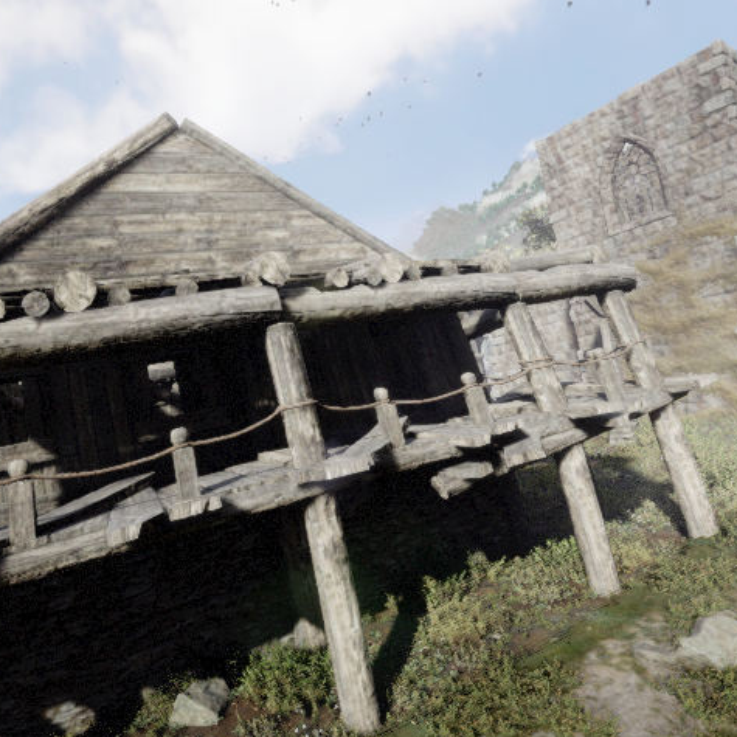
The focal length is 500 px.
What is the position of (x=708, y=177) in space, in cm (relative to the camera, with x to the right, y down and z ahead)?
(1046, -593, 1653)

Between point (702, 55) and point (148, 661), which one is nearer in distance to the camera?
point (148, 661)

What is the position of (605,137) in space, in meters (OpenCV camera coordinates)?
(8.32, -8.21, 18.56)

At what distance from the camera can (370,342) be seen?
936cm

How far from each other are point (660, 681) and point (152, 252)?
870 cm

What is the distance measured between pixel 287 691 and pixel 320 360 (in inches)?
197

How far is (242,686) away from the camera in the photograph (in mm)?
6516

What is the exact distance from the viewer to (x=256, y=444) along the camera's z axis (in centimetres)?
756

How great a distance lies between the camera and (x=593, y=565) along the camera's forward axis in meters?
7.75

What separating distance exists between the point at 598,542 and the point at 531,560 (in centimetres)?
173

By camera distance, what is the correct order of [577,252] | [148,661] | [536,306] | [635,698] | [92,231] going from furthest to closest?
[536,306]
[577,252]
[92,231]
[148,661]
[635,698]

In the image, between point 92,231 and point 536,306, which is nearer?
point 92,231

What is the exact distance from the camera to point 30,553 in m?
4.26

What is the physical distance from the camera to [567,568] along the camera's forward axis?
858 centimetres

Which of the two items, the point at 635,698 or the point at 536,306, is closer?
the point at 635,698

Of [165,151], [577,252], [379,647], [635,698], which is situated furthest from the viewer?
[577,252]

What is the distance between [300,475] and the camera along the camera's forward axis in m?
5.47

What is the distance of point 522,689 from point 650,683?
4.08 feet

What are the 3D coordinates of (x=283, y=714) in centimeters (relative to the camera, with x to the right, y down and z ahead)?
(-105, 419, 591)

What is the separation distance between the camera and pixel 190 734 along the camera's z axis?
576cm

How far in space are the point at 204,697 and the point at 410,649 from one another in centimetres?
281

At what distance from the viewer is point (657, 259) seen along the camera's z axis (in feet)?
58.5

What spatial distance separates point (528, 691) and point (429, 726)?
3.76ft
